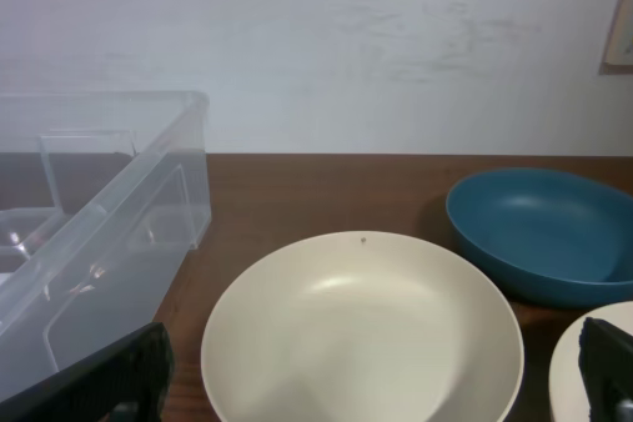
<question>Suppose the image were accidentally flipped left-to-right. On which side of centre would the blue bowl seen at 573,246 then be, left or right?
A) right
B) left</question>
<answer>B</answer>
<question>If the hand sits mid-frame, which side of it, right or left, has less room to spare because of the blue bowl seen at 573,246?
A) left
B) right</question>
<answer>B</answer>
